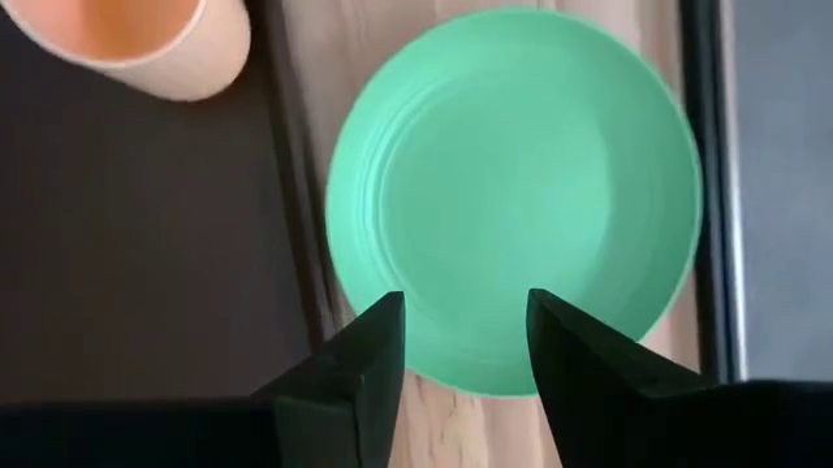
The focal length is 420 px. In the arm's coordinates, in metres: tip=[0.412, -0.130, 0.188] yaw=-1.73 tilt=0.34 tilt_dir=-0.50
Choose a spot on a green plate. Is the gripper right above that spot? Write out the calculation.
Green plate: pixel (522, 169)
Going straight down, the gripper lands at: (407, 252)
Offset right in the image ~ 0.082 m
Offset up in the image ~ 0.059 m
Image right, in the arm's axes = (cos(yaw), sin(yaw)) = (cos(-1.73), sin(-1.73)) = (-0.159, -0.987)
Image up, in the arm's axes = (-sin(yaw), cos(yaw)) = (0.987, -0.159)
Move = offset right * image right + offset up * image up = 0.082 * (-0.159, -0.987) + 0.059 * (0.987, -0.159) = (0.045, -0.090) m
New position = tip + move = (0.412, -0.130) + (0.045, -0.090) = (0.457, -0.220) m
Length of the move = sqrt(0.045**2 + (-0.090)**2) = 0.101 m
Lined up (within 0.02 m)? 0.101 >= 0.02, so no
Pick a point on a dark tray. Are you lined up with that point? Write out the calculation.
Dark tray: pixel (130, 247)
Going straight down, the gripper lands at: (407, 252)
Offset right in the image ~ -0.179 m
Offset up in the image ~ 0.004 m
Image right, in the arm's axes = (cos(yaw), sin(yaw)) = (cos(-1.73), sin(-1.73)) = (-0.159, -0.987)
Image up, in the arm's axes = (-sin(yaw), cos(yaw)) = (0.987, -0.159)
Move = offset right * image right + offset up * image up = -0.179 * (-0.159, -0.987) + 0.004 * (0.987, -0.159) = (0.032, 0.176) m
New position = tip + move = (0.412, -0.130) + (0.032, 0.176) = (0.444, 0.046) m
Length of the move = sqrt(0.032**2 + 0.176**2) = 0.179 m
Lined up (within 0.02 m)? 0.179 >= 0.02, so no
